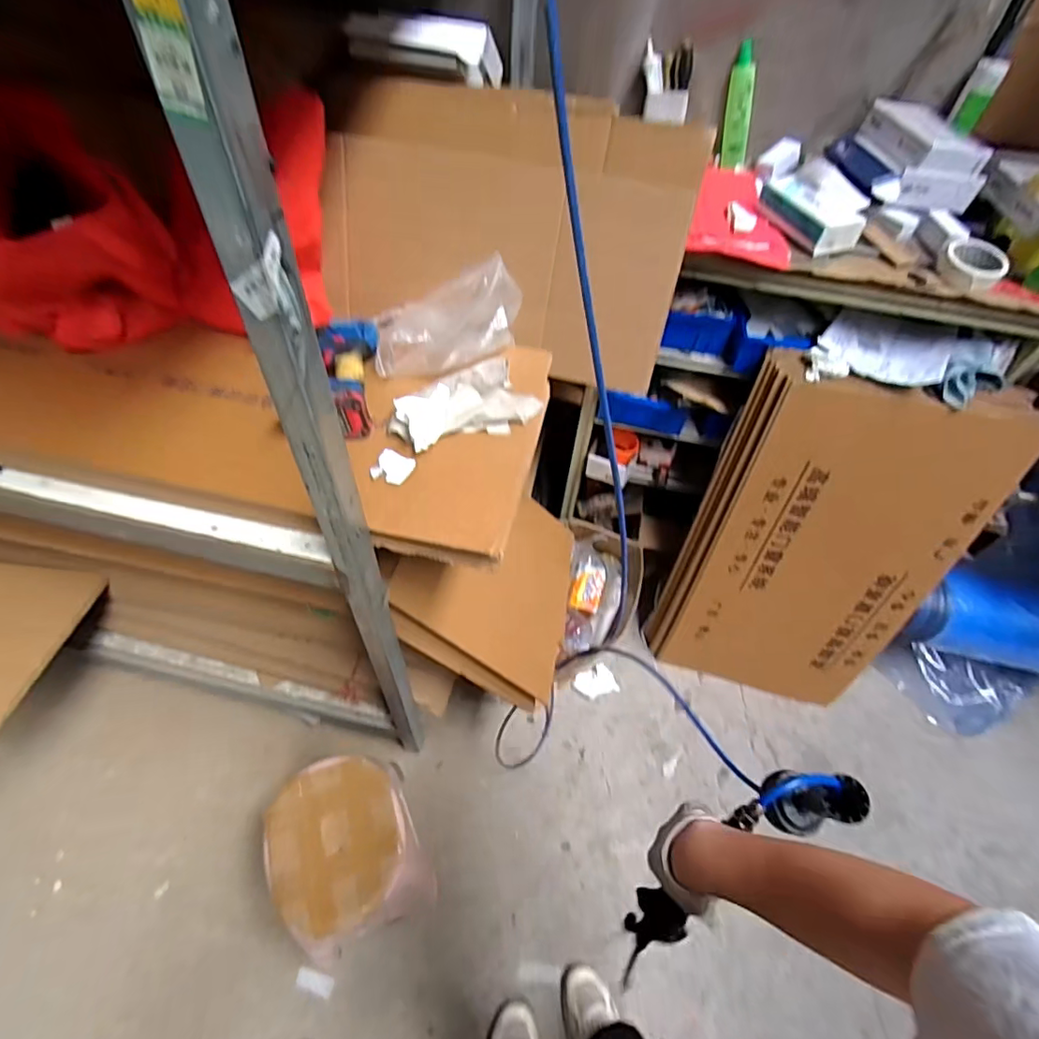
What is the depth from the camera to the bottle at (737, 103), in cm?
107.3
